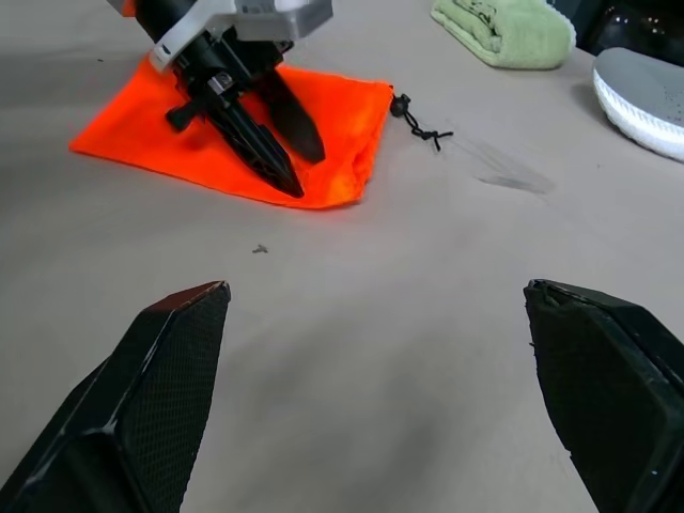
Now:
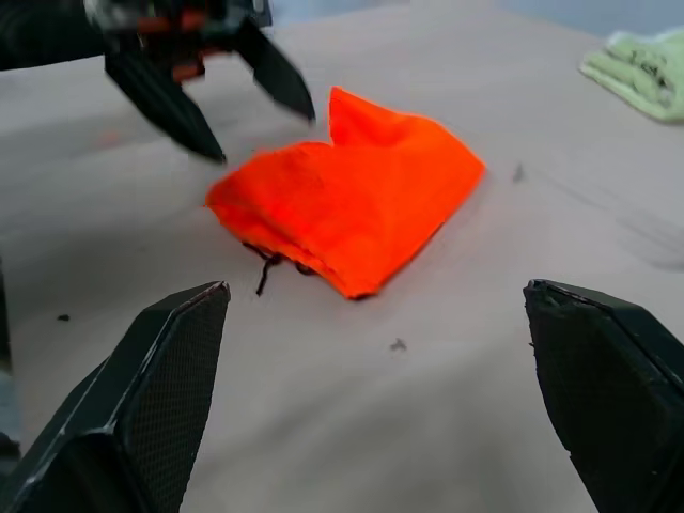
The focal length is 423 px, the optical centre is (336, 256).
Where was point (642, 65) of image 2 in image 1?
[479, 14]
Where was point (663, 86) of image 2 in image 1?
[494, 33]
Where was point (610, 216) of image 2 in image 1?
[450, 142]
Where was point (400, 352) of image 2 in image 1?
[265, 259]
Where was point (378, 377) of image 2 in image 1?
[245, 282]
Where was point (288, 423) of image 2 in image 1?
hidden
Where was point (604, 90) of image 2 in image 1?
[450, 35]
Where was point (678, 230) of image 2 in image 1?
[500, 154]
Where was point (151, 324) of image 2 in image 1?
on the gripper
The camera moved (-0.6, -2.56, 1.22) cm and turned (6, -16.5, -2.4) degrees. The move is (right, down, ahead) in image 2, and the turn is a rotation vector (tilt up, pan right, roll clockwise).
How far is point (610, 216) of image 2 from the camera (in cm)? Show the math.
In image 1: (450, 142)
Lens distortion: small
Without the rotation = (450, 142) rotated by (-6, 16.5, 2.4) degrees = (596, 185)
Parallax in y = 185 - 216 = -31 px
Pixels from centre = 185 - 256 = -71 px
Depth = (focal length * move down - pixels from centre * move ahead) / parallax = (423 * (-2.56) - (-71) * 1.22) / (-31) = (-1082.88 - (-86.62)) / (-31) = -996.26 / (-31) = 32.1 cm
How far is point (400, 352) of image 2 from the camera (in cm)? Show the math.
In image 1: (265, 259)
Lens distortion: small
Without the rotation = (265, 259) rotated by (-6, 16.5, 2.4) degrees = (387, 303)
Parallax in y = 303 - 352 = -49 px
Pixels from centre = 303 - 256 = 47 px
Depth = (focal length * move down - pixels from centre * move ahead) / parallax = (423 * (-2.56) - 47 * 1.22) / (-49) = (-1082.88 - 57.34) / (-49) = -1140.22 / (-49) = 23.3 cm
